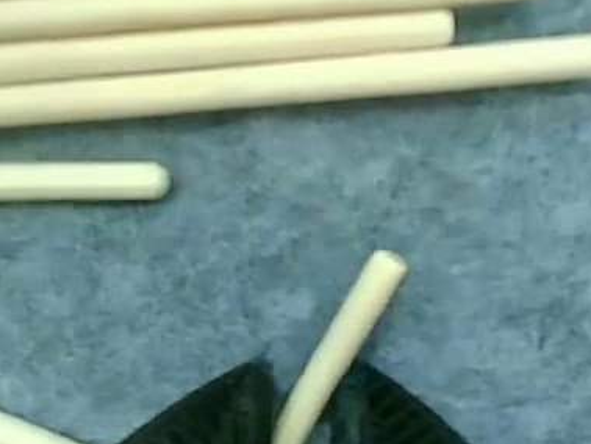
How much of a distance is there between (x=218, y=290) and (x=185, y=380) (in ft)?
0.059

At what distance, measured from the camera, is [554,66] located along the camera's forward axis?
94 mm

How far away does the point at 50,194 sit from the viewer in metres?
0.104

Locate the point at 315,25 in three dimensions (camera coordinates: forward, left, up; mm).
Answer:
(94, -3, 26)

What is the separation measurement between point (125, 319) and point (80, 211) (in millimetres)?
19

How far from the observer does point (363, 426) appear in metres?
0.103

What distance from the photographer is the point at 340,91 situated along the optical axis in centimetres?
9.5

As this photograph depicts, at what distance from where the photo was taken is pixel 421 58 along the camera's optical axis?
0.305ft

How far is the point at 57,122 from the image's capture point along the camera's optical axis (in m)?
0.100

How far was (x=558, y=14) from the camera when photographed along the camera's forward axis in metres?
0.095

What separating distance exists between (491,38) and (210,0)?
1.49 inches

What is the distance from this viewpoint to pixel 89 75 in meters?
0.096

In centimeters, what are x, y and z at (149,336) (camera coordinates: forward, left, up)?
(11.5, 2.4, -1.9)

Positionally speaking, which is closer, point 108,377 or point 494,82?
point 494,82

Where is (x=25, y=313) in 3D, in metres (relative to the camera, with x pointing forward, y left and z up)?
(0.115, 0.043, -0.015)

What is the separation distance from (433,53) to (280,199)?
0.031 m

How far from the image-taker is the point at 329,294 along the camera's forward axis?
110 millimetres

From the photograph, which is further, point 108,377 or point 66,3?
point 108,377

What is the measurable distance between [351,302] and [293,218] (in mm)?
16

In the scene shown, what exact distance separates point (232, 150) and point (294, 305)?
2.6 cm
